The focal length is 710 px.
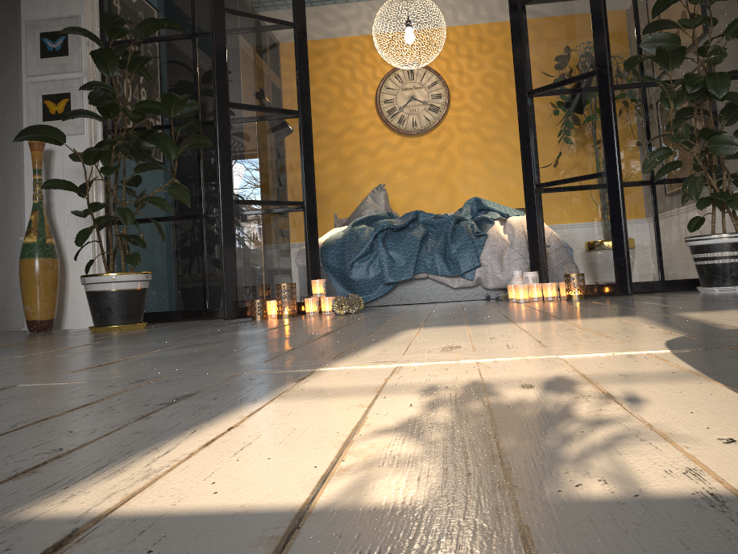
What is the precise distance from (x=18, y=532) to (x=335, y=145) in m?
6.63

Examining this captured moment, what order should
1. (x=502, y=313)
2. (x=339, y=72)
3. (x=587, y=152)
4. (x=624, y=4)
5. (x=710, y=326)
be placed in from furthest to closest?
1. (x=339, y=72)
2. (x=624, y=4)
3. (x=587, y=152)
4. (x=502, y=313)
5. (x=710, y=326)

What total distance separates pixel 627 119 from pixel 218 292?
2.66 meters

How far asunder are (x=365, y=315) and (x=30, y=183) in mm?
2324

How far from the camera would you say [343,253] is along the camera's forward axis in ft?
15.4

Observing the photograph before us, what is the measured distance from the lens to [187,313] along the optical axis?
441cm

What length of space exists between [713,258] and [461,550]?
3552mm

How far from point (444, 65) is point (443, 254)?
2956 millimetres

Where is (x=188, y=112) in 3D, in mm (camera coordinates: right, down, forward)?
(-1052, -960, 4120)

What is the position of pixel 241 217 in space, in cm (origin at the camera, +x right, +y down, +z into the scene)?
(-72, -34, 400)

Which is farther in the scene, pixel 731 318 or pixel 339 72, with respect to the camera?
pixel 339 72

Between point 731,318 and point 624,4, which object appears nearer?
point 731,318

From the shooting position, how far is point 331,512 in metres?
0.54

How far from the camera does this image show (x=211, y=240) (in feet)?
14.5

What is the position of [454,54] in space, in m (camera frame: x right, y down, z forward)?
(0.85, -2.19, 6.86)

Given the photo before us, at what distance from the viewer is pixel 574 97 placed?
3.88 metres

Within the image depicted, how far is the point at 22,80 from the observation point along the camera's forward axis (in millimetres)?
4392

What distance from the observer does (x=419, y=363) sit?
4.63 ft

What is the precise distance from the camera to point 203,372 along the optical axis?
4.93 ft

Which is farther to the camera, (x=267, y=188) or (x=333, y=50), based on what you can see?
(x=333, y=50)

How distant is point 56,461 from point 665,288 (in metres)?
3.87

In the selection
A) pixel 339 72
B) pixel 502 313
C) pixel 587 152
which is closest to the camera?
pixel 502 313

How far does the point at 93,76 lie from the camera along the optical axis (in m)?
4.42
